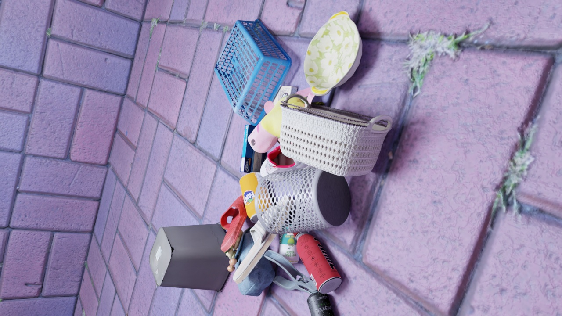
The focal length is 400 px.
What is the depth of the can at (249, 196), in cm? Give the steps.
Edge pixels: (258, 172), (253, 222)
Actual span ≈ 15.3 cm
Apparent span = √((258 − 253)² + (222 − 172)²) = 50 px
Depth = focal length × actual span ÷ apparent span = 400 × 15.3 ÷ 50 = 122.4 cm
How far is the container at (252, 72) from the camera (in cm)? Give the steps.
Edge pixels: (269, 32), (232, 109)
Actual span ≈ 28.5 cm
Apparent span = √((269 − 232)² + (109 − 32)²) = 85 px
Depth = focal length × actual span ÷ apparent span = 400 × 28.5 ÷ 85 = 134.1 cm
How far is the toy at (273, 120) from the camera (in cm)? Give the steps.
Edge pixels: (309, 88), (255, 151)
Actual span ≈ 22.8 cm
Apparent span = √((309 − 255)² + (151 − 88)²) = 83 px
Depth = focal length × actual span ÷ apparent span = 400 × 22.8 ÷ 83 = 109.9 cm
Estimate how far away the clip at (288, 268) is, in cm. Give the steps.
Edge pixels: (265, 252), (314, 293)
Actual span ≈ 16.3 cm
Apparent span = √((314 − 265)² + (293 − 252)²) = 64 px
Depth = focal length × actual span ÷ apparent span = 400 × 16.3 ÷ 64 = 101.9 cm
